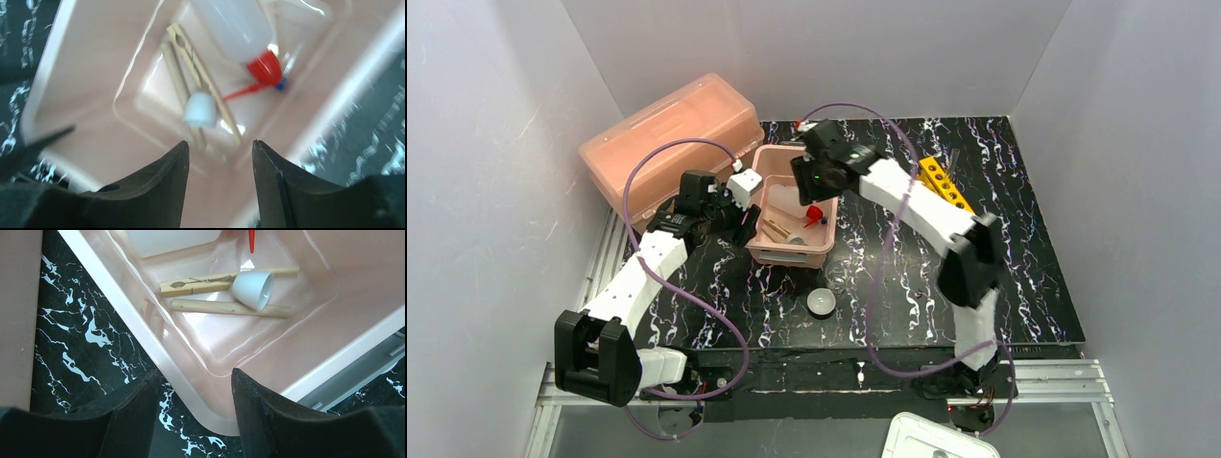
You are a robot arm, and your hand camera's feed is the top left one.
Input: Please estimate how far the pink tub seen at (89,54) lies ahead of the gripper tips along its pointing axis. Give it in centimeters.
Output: Approx. 10.0 centimeters.
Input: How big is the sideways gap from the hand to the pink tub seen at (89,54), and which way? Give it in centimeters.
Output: 11.7 centimeters to the left.
